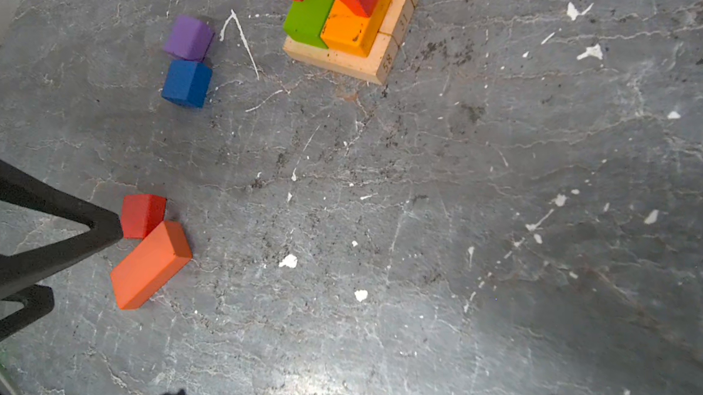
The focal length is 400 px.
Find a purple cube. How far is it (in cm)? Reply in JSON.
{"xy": [192, 35], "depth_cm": 30.3}
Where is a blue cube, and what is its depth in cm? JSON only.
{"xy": [188, 77], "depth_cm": 29.5}
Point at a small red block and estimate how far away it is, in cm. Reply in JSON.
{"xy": [145, 208], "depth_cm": 28.6}
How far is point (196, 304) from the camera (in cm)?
26.8
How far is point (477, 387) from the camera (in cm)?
18.9
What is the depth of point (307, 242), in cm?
24.3
